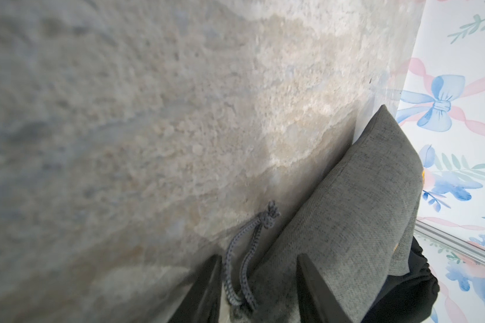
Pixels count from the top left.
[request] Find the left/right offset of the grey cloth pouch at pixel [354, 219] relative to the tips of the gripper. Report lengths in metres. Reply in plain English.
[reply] Measured sideways from the fingers, the position of the grey cloth pouch at pixel [354, 219] is 0.062 metres right.
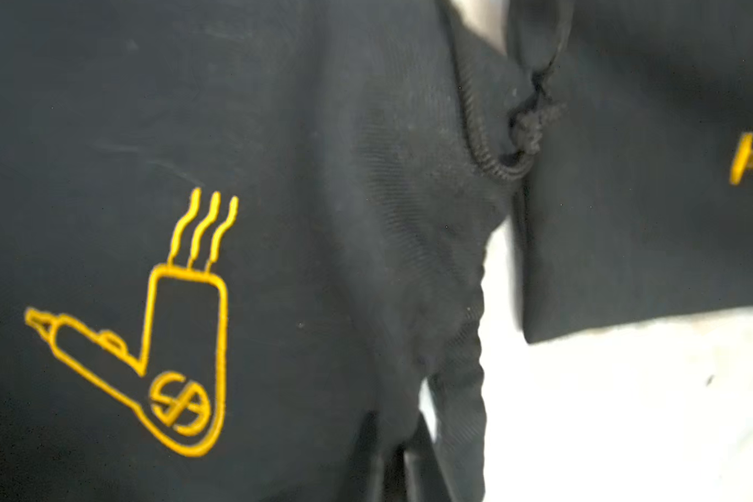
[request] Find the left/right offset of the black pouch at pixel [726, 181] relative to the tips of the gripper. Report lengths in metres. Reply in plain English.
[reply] Measured sideways from the fingers, the position of the black pouch at pixel [726, 181] is 0.101 metres right.
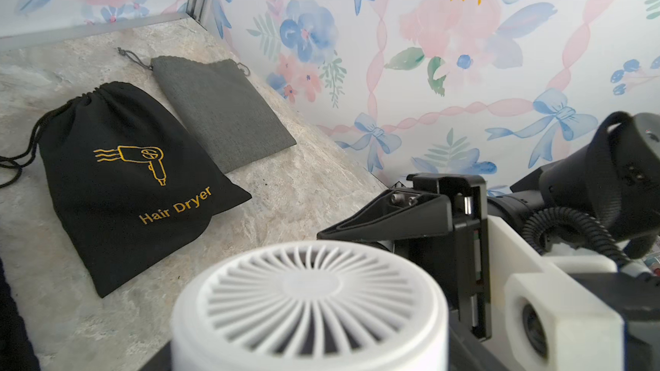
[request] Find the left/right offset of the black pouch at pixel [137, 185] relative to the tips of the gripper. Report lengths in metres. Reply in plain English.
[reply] Measured sideways from the fingers, the position of the black pouch at pixel [137, 185] is 0.212 metres left.
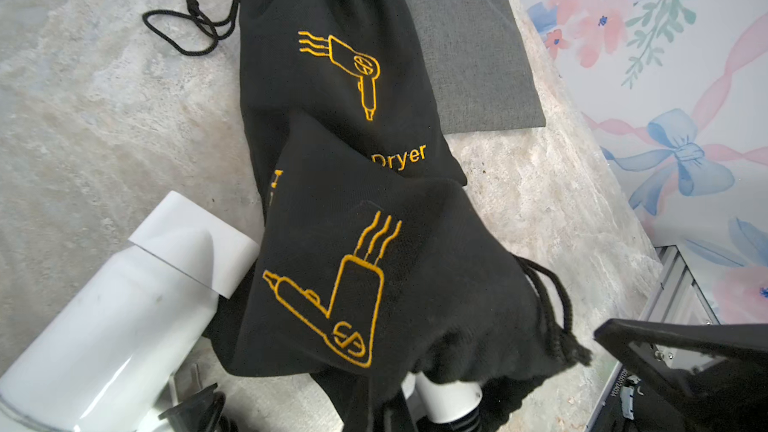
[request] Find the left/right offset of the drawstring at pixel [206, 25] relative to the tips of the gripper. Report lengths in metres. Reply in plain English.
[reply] Measured sideways from the fingers, the position of the drawstring at pixel [206, 25] is 0.152 metres left.
